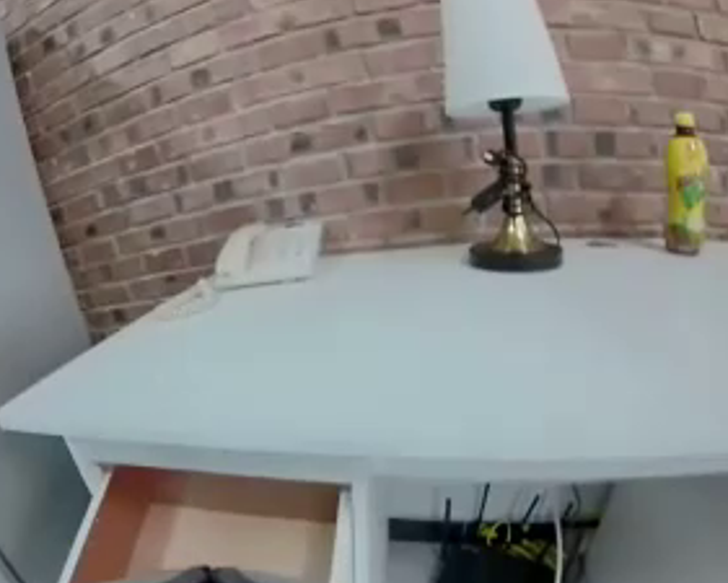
closest between the drawer @ 216,524 and the lamp @ 501,73:
the drawer
point 237,260 rearward offset from point 392,353:
29.1 cm
line length point 392,353 to the phone @ 265,250:
40.9 cm
depth at the phone @ 265,250:
67.3 cm
point 312,53 z-depth:
70.9 cm
Distance (the drawer @ 216,524, the lamp @ 501,73):
63.5 cm
point 454,291 distance from viewpoint:
49.3 cm
lens-to-point 418,312 distance:
43.3 cm
